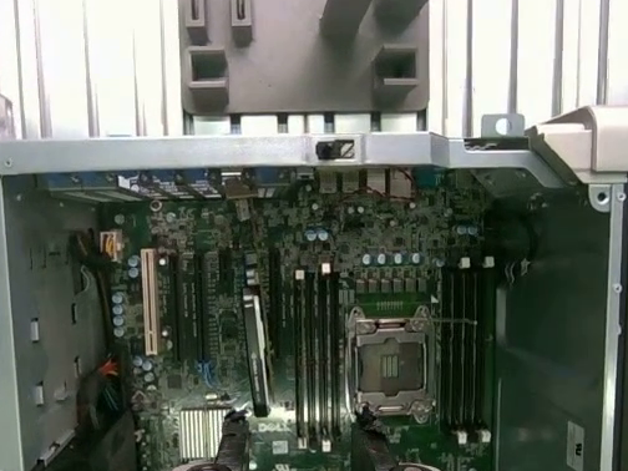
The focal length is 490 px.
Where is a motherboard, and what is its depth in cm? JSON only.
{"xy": [324, 297], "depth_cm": 40.9}
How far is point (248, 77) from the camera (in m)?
0.407
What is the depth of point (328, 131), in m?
0.418
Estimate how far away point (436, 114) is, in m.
0.422
